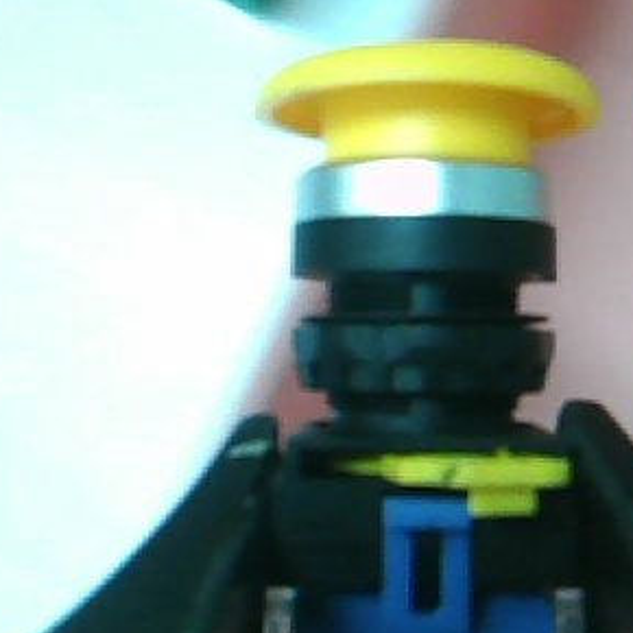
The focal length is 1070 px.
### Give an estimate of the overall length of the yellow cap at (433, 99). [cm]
3.5 centimeters

